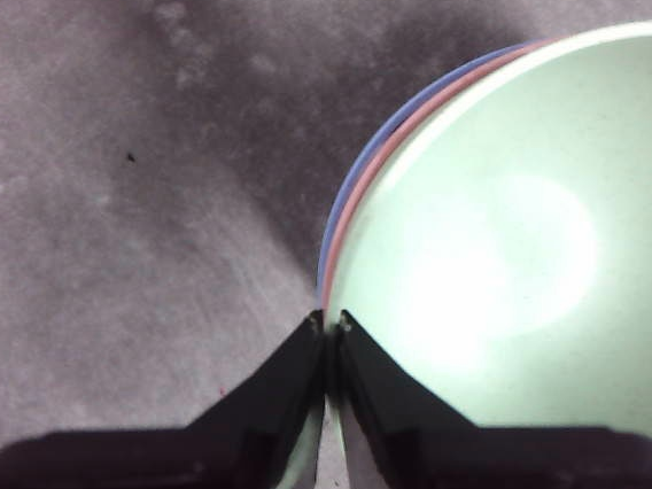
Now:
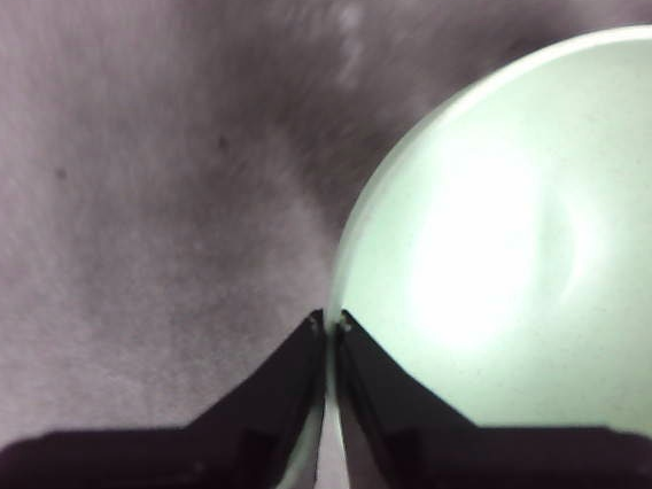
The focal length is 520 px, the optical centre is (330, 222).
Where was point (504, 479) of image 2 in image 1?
on the gripper
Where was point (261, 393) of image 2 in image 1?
on the gripper
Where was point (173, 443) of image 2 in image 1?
on the gripper
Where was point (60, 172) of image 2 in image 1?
out of view
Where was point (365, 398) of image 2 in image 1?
on the gripper
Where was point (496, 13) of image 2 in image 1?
[99, 137]
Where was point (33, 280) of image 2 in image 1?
out of view
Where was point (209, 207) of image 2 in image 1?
out of view
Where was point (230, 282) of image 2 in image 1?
out of view
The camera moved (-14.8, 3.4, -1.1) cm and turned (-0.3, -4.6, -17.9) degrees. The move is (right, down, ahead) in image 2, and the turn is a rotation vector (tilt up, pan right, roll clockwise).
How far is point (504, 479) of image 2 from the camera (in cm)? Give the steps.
Match in image 1: it moves with the camera, so can't triangulate
Depth ≈ 5.2 cm
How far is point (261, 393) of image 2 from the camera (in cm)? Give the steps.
Match in image 1: it moves with the camera, so can't triangulate
Depth ≈ 8.9 cm
